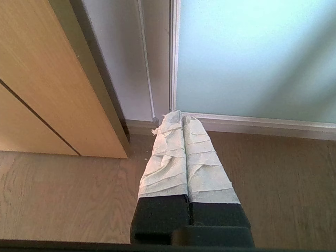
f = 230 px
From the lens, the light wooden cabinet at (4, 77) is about 33.8 centimeters away.
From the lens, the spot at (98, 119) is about 45.4 centimeters away.
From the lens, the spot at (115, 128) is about 51.1 centimeters away.
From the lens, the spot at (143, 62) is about 46.7 centimeters away.
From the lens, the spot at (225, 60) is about 48.6 centimeters away.
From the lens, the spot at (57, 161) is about 70.3 centimeters away.
